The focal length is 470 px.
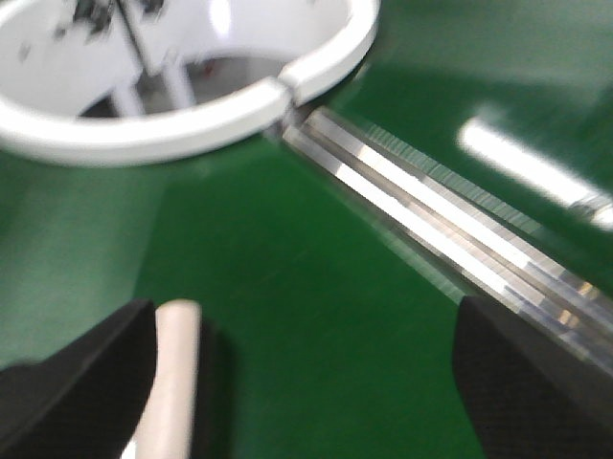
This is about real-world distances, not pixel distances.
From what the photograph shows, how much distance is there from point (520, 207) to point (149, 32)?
83.3 cm

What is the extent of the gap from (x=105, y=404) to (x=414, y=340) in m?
0.351

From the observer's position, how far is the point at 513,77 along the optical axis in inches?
25.15

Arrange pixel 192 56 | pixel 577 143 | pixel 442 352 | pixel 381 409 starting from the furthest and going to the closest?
pixel 192 56
pixel 577 143
pixel 442 352
pixel 381 409

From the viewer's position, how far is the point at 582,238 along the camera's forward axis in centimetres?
46.3

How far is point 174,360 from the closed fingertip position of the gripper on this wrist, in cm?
24.0

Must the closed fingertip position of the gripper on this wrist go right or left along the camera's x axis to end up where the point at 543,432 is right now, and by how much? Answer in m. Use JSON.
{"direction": "right", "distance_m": 0.035}

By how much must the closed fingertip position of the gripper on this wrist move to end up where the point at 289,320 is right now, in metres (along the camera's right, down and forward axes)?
(-0.015, 0.066, 0.299)

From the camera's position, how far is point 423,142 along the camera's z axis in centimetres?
56.4

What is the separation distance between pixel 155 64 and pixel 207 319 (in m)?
0.792

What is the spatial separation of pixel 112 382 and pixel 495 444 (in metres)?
0.073

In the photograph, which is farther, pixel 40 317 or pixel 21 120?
pixel 21 120

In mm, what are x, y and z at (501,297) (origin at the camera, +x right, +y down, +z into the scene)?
(173, 75, 423)

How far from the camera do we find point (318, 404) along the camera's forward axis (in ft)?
1.218

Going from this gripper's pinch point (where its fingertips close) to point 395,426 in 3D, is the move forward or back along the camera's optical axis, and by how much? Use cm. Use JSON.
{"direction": "forward", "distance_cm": 23.7}

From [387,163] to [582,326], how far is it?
0.252m

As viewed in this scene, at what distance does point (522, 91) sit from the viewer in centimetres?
61.6

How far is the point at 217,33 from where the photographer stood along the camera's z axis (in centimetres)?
104.5

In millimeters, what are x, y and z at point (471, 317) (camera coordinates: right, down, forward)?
(38, 24, 111)

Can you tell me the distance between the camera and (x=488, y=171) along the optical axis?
20.83 inches

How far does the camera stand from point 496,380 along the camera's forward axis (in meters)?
0.088

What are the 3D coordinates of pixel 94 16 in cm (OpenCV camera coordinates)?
(-38.9, -36.1, 87.6)

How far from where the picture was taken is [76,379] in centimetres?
8.2

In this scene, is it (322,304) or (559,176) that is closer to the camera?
(322,304)

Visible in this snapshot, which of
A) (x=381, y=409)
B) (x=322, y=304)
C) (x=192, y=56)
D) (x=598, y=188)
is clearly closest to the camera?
(x=381, y=409)

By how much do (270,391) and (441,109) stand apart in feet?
1.328

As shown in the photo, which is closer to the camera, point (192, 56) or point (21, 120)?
point (21, 120)
